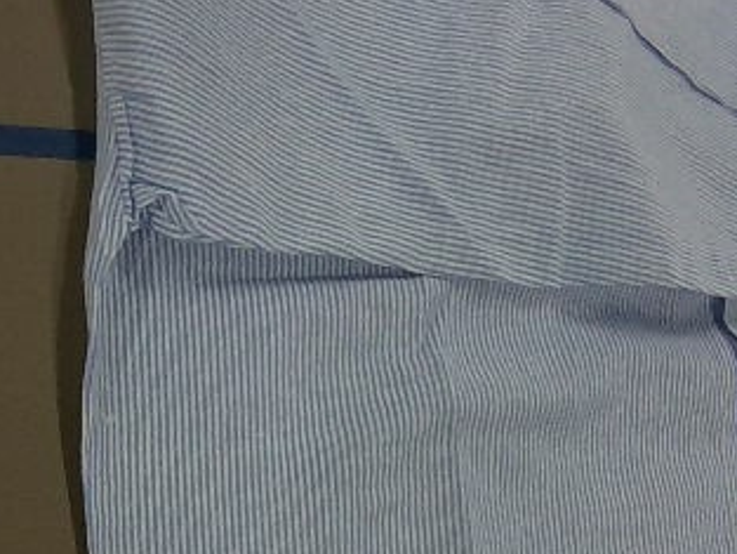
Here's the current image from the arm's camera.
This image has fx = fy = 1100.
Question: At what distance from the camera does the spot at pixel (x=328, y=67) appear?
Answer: 39 centimeters

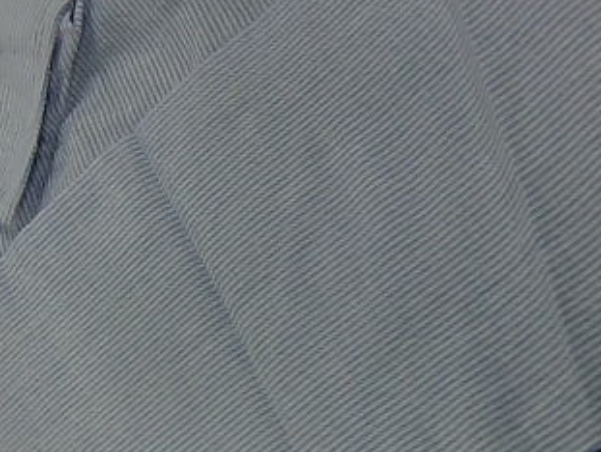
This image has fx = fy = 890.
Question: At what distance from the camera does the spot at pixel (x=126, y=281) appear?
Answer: 35 centimeters

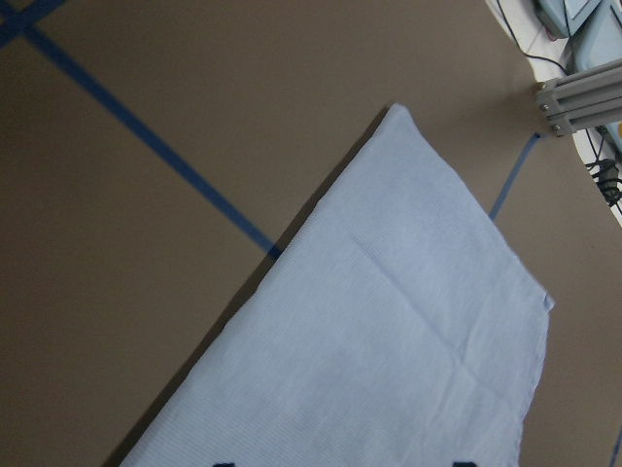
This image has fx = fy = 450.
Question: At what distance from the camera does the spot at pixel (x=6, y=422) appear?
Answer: 25 centimeters

